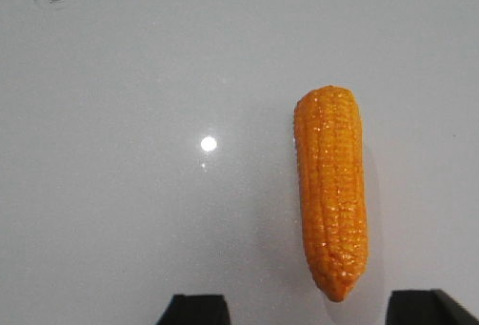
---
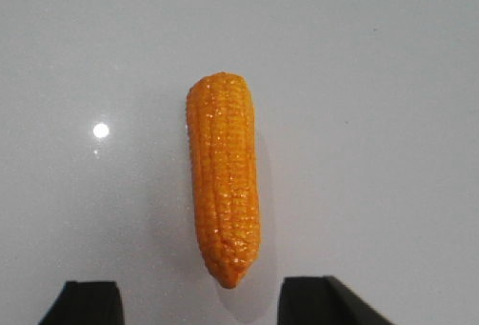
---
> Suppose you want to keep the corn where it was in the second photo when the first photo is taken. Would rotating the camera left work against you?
yes
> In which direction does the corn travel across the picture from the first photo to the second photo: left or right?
left
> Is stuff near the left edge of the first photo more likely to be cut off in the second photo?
yes
